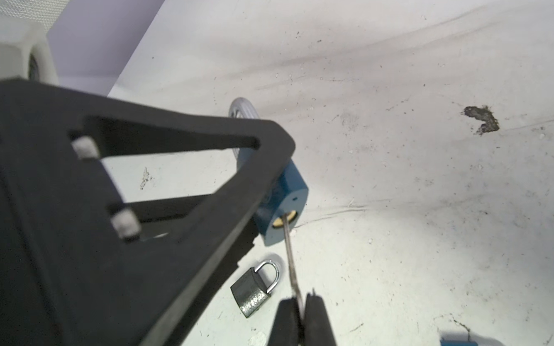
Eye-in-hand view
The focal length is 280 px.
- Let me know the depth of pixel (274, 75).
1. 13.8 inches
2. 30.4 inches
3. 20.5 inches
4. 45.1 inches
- 1. 13.8 inches
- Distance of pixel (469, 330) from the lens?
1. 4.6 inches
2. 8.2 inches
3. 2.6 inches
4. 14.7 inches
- 2. 8.2 inches
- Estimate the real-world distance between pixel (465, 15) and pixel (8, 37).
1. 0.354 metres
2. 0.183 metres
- 1. 0.354 metres
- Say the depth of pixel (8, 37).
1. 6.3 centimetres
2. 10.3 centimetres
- 2. 10.3 centimetres
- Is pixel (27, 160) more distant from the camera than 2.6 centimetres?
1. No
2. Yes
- 2. Yes
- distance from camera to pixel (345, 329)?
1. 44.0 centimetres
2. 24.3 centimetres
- 2. 24.3 centimetres
